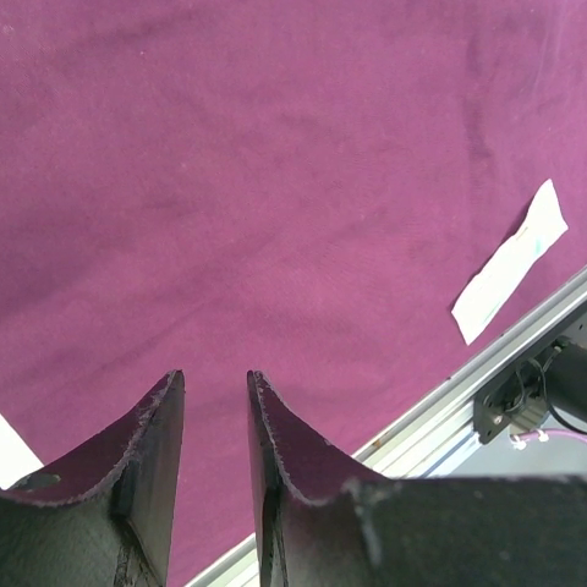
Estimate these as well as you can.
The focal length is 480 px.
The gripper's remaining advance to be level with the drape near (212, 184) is ninety-seven millimetres.
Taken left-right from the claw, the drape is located five millimetres left.
